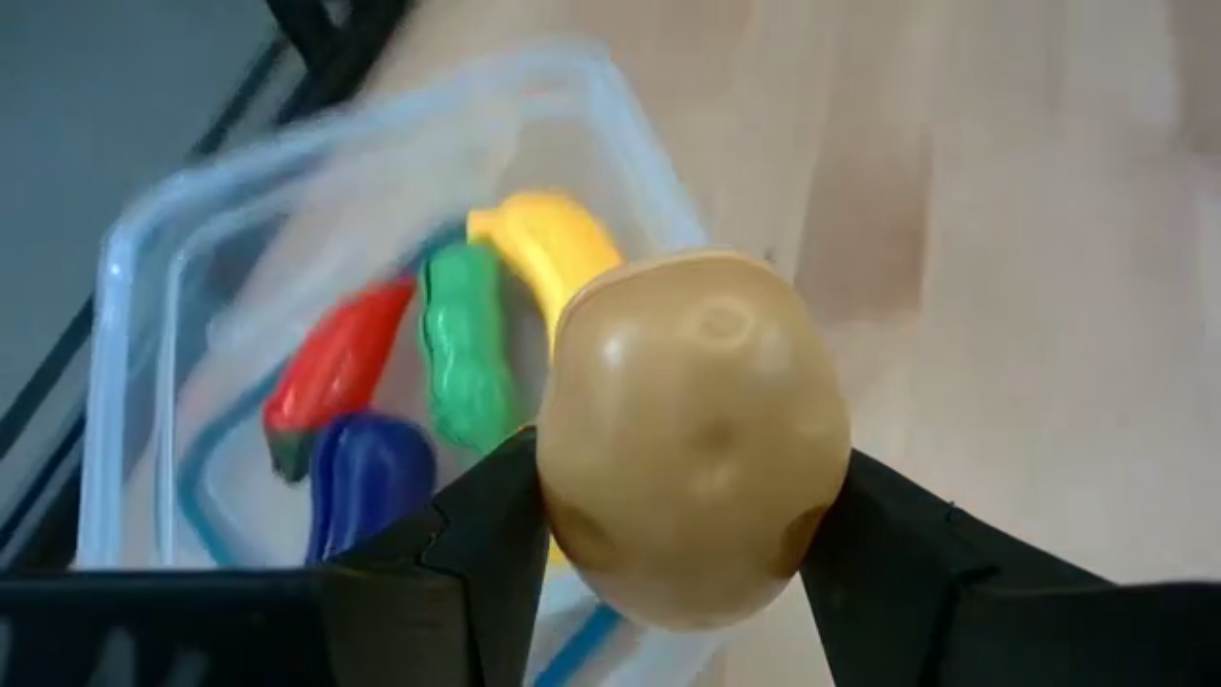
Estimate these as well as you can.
If a sheet were pulled sideways across the picture so it covered the red pepper @ <332, 373> before the tan potato, which side would it come from, left or right?
a) right
b) left
b
If the camera wanted to lean toward the red pepper @ <332, 373>, which way would it lean, left or right?
a) left
b) right
a
After exchanging the positions of the tan potato and the red pepper @ <332, 373>, would the camera see the red pepper @ <332, 373> as the nearer of the two?
a) yes
b) no
a
Which statement about distance from the camera is false: the red pepper @ <332, 373> is nearer or the tan potato is nearer?
a) the red pepper is nearer
b) the tan potato is nearer
a
